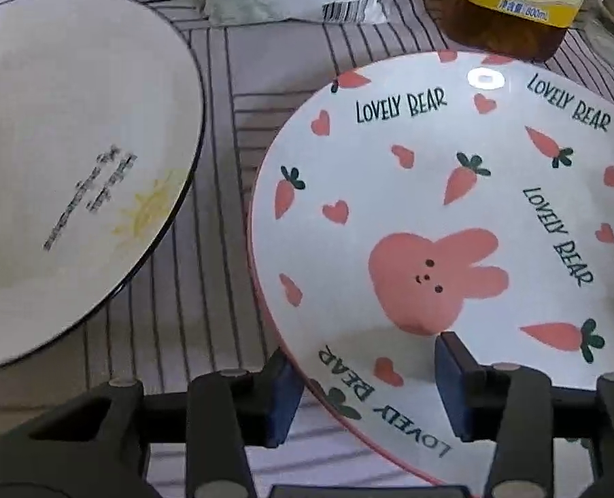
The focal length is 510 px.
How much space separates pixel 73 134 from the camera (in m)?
0.21

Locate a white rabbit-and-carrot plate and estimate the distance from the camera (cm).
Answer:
(470,232), 19.7 cm

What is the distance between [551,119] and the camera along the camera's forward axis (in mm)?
206

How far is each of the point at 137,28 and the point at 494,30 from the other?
18.2 centimetres

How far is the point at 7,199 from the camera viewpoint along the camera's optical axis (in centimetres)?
19.9

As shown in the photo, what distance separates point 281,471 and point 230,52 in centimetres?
19.1

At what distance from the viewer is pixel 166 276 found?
0.626ft

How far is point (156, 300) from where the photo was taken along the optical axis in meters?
0.19

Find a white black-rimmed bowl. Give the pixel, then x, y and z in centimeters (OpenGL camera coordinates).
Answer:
[14, 184], at (-13.4, 2.9, -20.2)

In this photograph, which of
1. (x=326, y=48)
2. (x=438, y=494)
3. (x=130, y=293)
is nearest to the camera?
(x=438, y=494)

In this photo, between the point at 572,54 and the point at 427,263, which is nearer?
the point at 427,263

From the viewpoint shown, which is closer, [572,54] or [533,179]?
[533,179]

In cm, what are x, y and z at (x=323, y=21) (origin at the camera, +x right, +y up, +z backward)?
(0.6, 11.9, -24.6)

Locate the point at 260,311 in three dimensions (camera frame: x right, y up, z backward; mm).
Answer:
(-17, -23, -188)

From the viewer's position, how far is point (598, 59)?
260 millimetres

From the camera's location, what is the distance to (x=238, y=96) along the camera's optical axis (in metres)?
0.23

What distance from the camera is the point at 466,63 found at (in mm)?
209

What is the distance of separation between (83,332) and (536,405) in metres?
0.16

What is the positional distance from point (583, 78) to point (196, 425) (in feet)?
0.90
